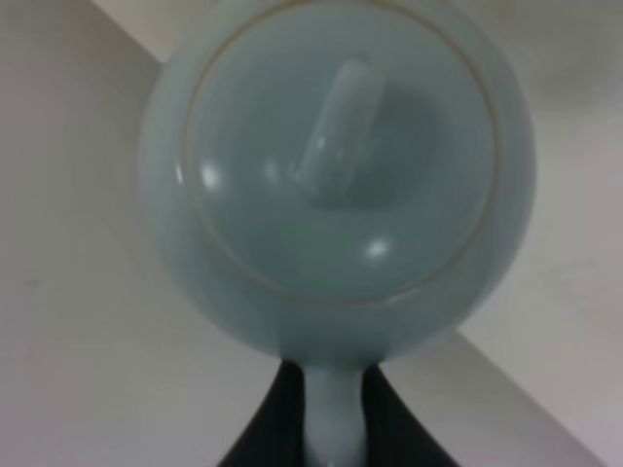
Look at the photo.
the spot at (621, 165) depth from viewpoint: 194 mm
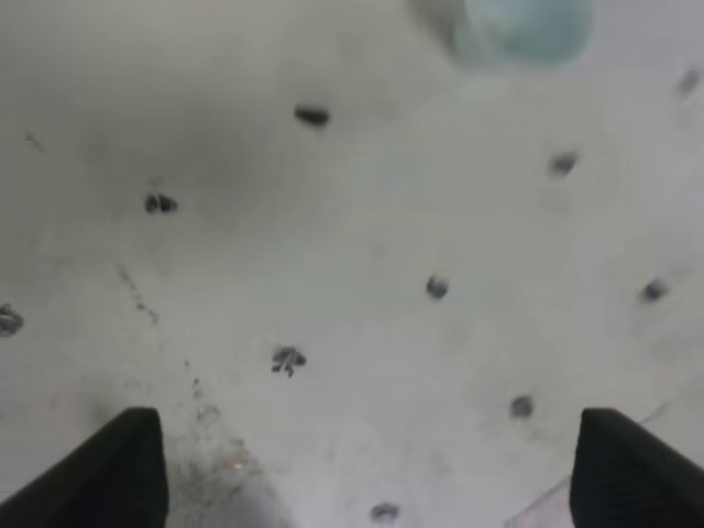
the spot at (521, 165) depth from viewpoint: 316 mm
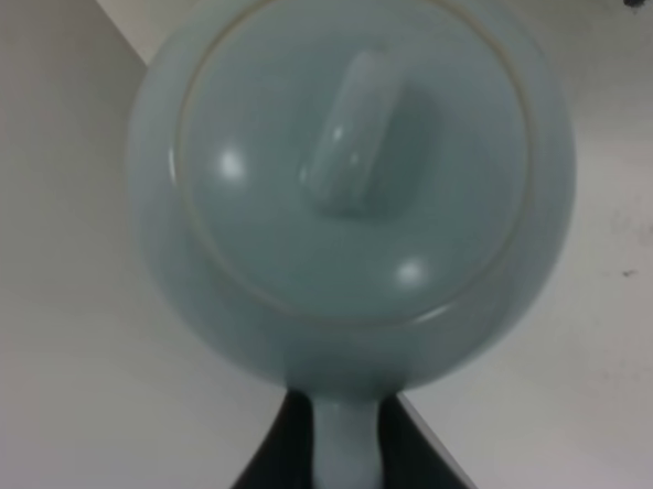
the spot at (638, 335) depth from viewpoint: 229 mm
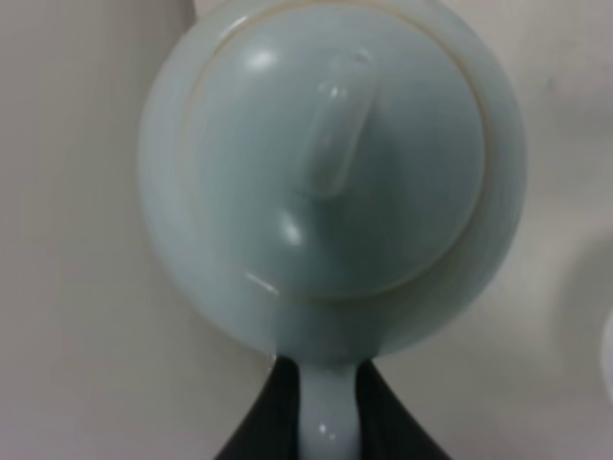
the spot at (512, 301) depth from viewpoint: 224 mm
